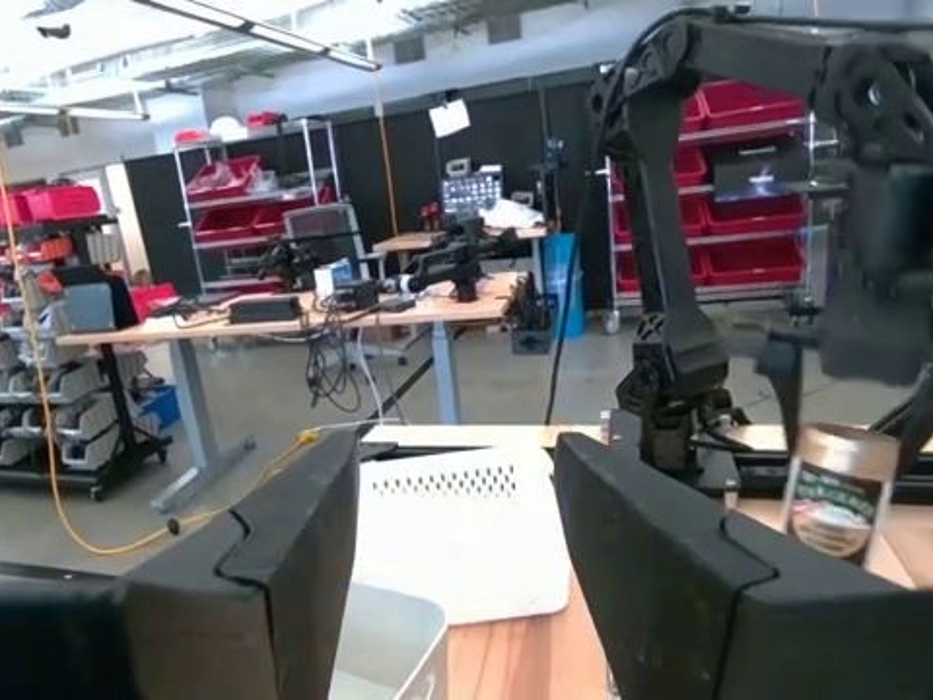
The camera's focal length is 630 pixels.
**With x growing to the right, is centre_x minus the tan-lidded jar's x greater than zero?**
No

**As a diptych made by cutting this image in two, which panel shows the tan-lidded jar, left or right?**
Right

